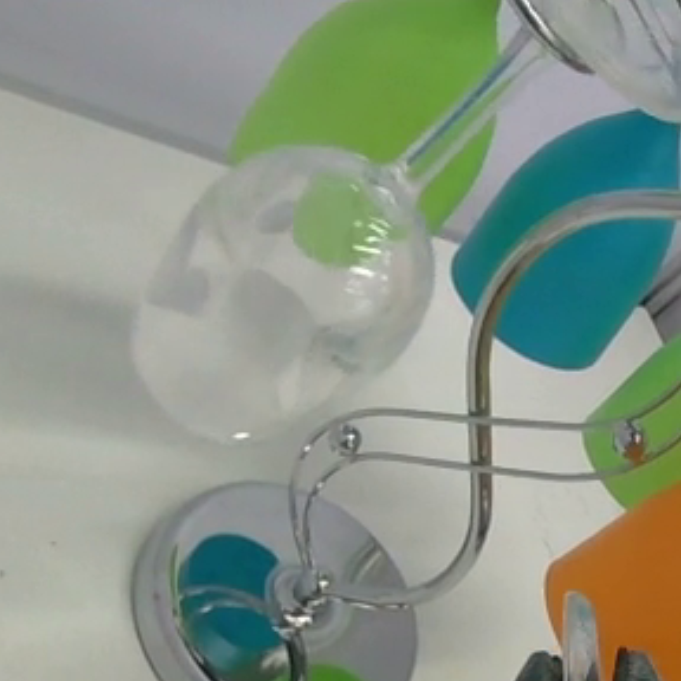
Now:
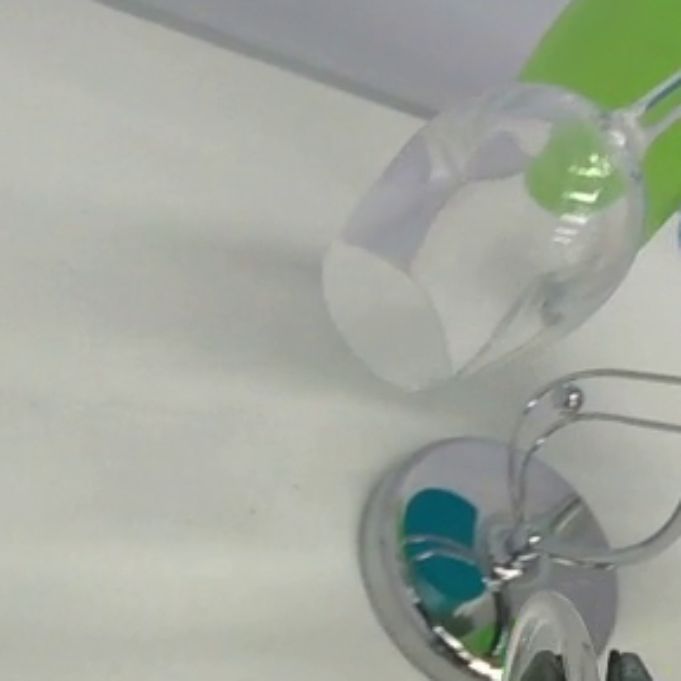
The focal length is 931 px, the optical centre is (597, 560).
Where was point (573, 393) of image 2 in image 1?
[350, 434]
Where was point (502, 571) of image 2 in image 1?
[292, 618]
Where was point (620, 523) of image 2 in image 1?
[413, 562]
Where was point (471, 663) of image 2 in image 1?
out of view
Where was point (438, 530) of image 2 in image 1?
[222, 580]
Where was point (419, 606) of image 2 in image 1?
[201, 661]
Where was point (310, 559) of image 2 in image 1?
[74, 620]
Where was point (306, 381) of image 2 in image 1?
[62, 430]
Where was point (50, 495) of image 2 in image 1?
out of view
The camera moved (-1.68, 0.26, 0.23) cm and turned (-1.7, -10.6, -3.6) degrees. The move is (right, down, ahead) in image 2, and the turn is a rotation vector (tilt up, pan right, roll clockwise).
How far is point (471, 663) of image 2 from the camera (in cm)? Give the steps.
Same point in image 1: out of view, so can't triangulate
Estimated depth: about 44.7 cm
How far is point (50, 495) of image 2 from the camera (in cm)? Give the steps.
Same point in image 1: out of view, so can't triangulate
Estimated depth: about 37.4 cm
